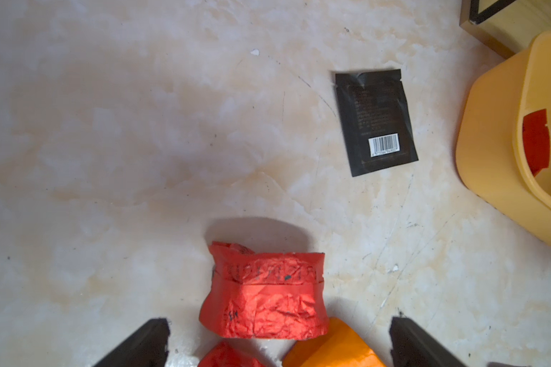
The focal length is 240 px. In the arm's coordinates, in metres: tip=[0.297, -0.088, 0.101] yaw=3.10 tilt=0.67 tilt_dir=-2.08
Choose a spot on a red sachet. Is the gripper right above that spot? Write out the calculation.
Red sachet: pixel (263, 300)
Where the gripper would land: (243, 291)
Gap right in the picture ≈ 0.013 m
Gap up in the picture ≈ -0.006 m
Picture right, in the arm's axes = (cos(yaw), sin(yaw)) = (cos(3.10), sin(3.10)) = (-0.999, 0.042)
Picture up, in the arm's axes = (-sin(yaw), cos(yaw)) = (-0.042, -0.999)
Move = gap right · picture right + gap up · picture up = 0.013 · (-0.999, 0.042) + (-0.006) · (-0.042, -0.999) = (-0.013, 0.007) m
Goal = tip + move = (0.297, -0.088) + (-0.013, 0.007) = (0.284, -0.081) m
Distance to move = √((-0.013)² + 0.007²) = 0.015 m
Lined up (within 0.02 m)? 0.015 < 0.02, so yes
